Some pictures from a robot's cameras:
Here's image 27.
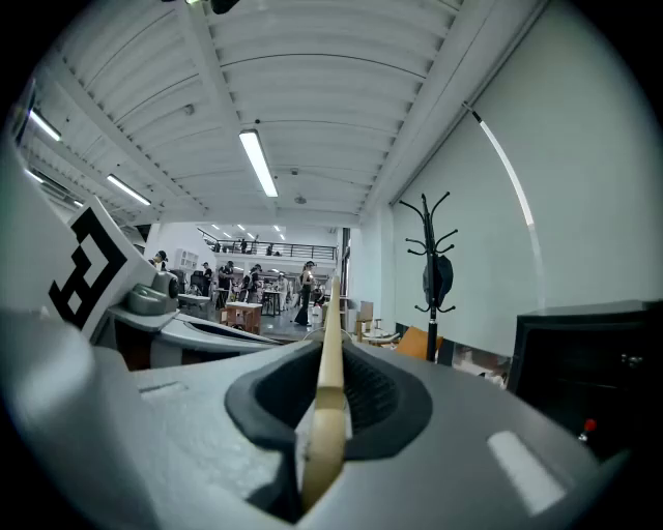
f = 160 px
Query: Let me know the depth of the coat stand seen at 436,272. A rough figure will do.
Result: 0.8 m
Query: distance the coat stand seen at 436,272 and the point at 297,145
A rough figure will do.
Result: 2.2 m
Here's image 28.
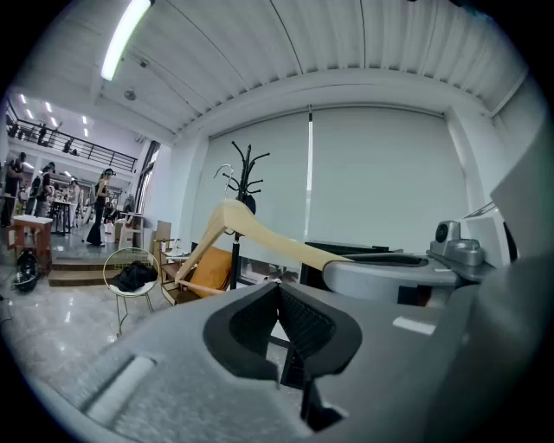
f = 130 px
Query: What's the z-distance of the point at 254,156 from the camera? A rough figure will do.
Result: 1.5 m
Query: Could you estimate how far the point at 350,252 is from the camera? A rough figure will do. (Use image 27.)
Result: 4.1 m
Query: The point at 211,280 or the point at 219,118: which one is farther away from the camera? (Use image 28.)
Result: the point at 219,118
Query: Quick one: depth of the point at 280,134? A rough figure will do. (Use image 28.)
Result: 1.4 m
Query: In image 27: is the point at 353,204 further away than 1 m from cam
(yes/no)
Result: yes
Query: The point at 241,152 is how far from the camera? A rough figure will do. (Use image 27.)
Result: 1.8 m
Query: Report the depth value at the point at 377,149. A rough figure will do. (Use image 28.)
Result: 1.0 m
